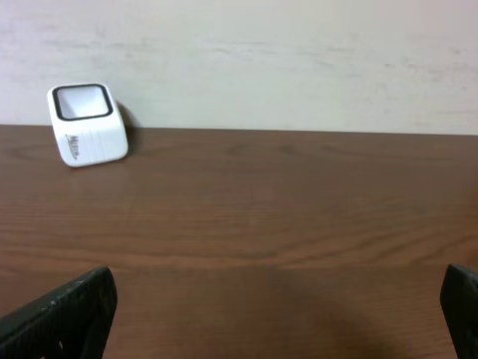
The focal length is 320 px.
distance from fingertips to the white barcode scanner (centimetres): 44.4
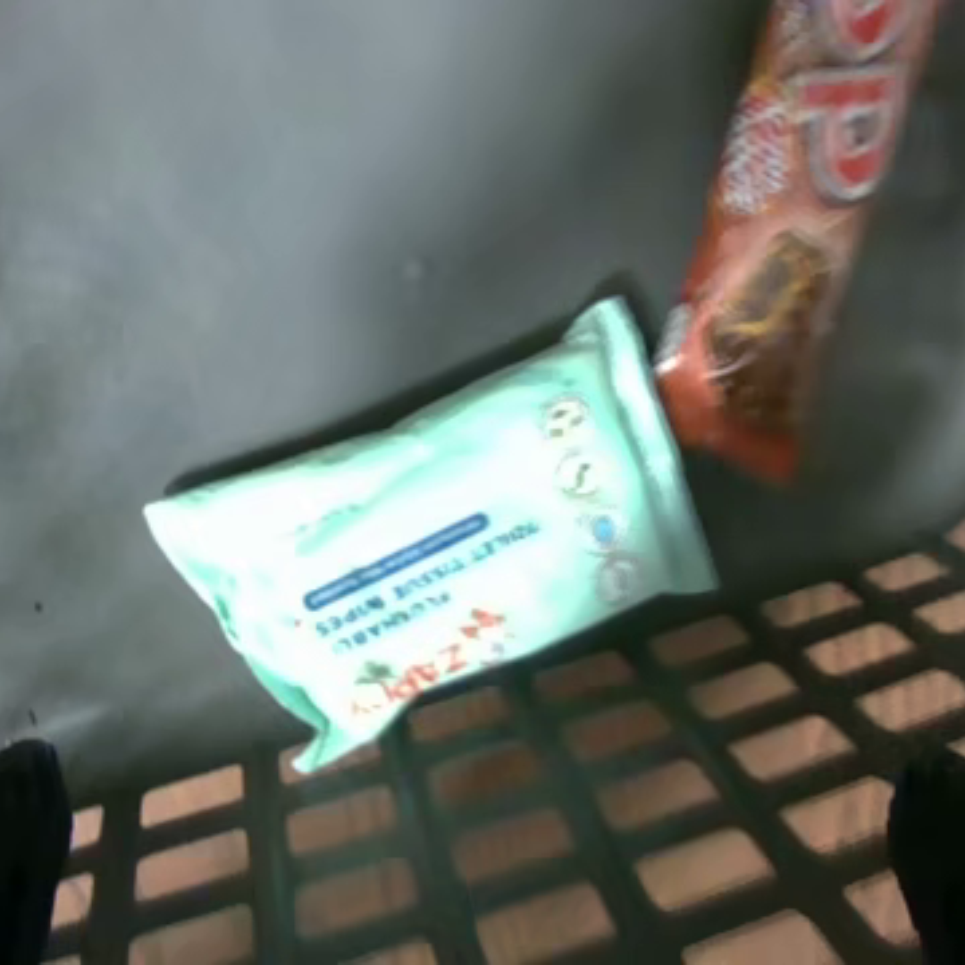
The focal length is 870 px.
distance from fingertips to the mint-green wipes pack (centimetres): 11.7
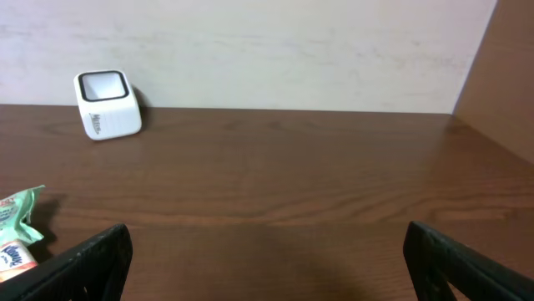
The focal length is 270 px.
distance from fingertips to the white barcode scanner (centimetres): 44.5
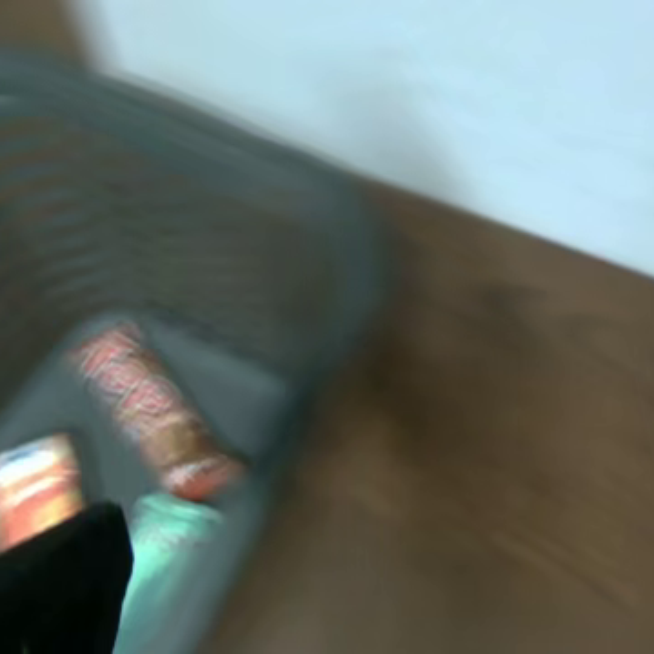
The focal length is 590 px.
distance from fingertips to the basket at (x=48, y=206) (centimetres): 39.2
